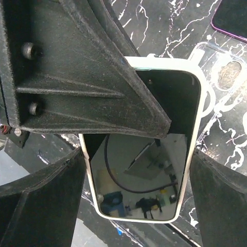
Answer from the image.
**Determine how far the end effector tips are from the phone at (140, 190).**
3.1 centimeters

